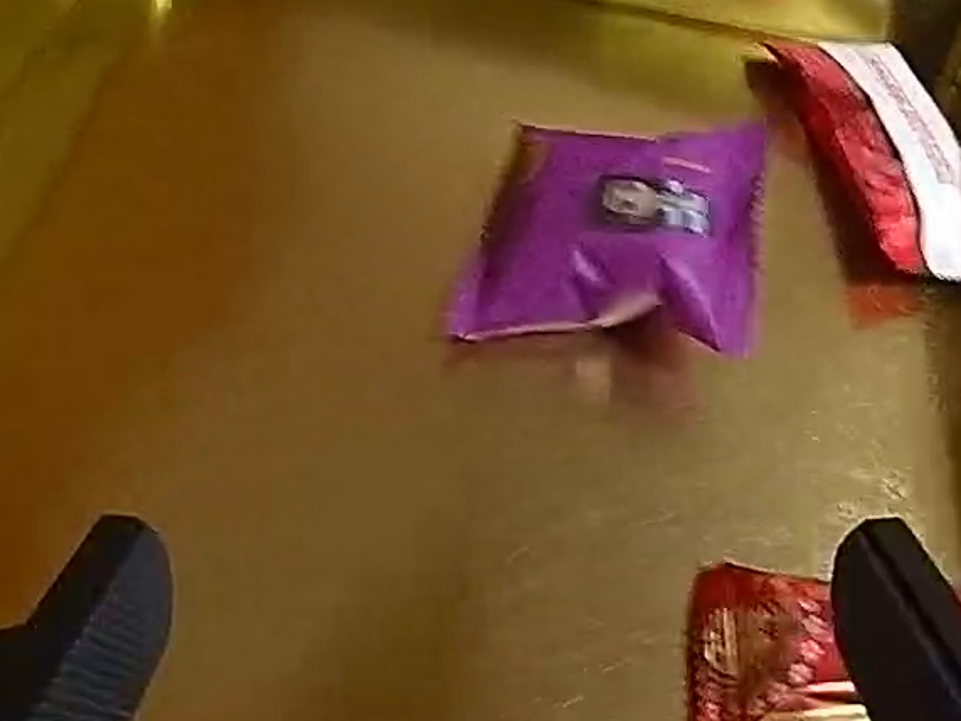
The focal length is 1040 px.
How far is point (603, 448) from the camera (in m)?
0.217
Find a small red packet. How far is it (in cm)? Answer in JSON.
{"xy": [768, 651], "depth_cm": 18.6}
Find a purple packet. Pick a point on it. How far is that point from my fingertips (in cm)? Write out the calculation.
Where the fingertips would meet: at (496, 510), depth: about 13.1 cm
Purple packet: at (616, 238), depth: about 21.0 cm
Ahead = object depth - fingertip depth = 21.0 - 13.1 = 7.9 cm
Right of the fingertips: about 2.4 cm
Down from the fingertips: about -3.5 cm
Distance = sqrt(ahead^2 + right^2 + down^2) = sqrt(7.9^2 + 2.4^2 + (-3.5)^2) = 9.0 cm
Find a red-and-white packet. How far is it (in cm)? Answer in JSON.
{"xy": [886, 162], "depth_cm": 25.6}
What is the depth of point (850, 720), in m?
0.182
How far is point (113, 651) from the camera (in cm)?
9.2
